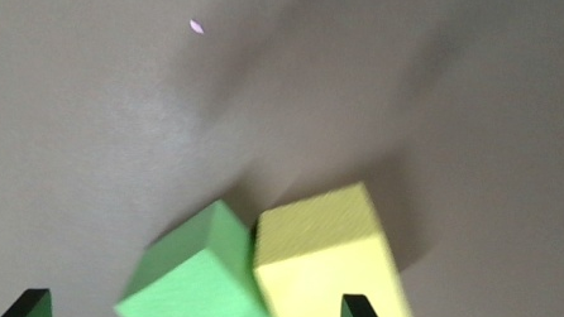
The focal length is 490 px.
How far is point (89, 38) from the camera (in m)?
0.265
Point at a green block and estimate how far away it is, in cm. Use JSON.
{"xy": [191, 302], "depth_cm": 23.9}
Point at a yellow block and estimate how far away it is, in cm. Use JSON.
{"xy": [323, 249], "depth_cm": 22.5}
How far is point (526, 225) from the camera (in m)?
0.271
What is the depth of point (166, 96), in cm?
27.0
